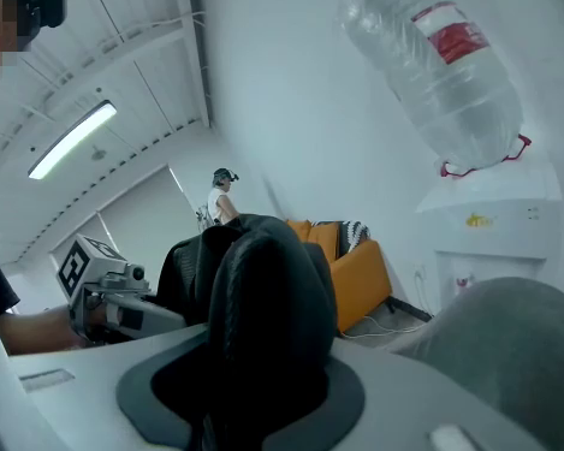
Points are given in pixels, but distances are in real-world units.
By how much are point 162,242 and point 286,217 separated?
237.8cm

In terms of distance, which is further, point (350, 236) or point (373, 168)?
point (350, 236)

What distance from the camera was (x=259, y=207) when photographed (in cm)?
289.6

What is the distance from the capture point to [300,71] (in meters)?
0.80

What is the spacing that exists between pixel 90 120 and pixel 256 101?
1.55 meters

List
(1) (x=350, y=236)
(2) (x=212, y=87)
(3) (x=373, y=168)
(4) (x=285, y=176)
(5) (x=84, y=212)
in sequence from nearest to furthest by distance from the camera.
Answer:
(3) (x=373, y=168), (1) (x=350, y=236), (4) (x=285, y=176), (2) (x=212, y=87), (5) (x=84, y=212)

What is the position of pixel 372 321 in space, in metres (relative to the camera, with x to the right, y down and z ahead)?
(0.624, 0.627, 1.106)

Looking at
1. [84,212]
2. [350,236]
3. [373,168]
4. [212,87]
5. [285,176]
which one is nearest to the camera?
[373,168]

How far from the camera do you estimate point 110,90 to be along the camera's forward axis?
1139 mm

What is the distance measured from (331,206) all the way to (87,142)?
2.98 metres

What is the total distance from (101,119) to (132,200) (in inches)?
77.49

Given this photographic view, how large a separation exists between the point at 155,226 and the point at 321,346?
3574mm

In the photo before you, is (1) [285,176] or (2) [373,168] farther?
(1) [285,176]

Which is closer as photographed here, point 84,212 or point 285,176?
point 285,176

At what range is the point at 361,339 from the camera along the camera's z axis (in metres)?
1.02

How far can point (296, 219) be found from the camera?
1.92m

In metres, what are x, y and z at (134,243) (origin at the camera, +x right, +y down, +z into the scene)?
(-2.725, 0.315, 2.686)

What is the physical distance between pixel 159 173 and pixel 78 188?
152.9 cm

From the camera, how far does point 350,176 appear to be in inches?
37.84

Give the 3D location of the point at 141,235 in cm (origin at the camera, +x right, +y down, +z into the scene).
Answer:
(-256.7, 15.5, 272.9)

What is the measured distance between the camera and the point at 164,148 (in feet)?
8.83

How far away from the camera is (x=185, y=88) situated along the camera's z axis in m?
1.93

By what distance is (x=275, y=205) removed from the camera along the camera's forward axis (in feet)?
7.43
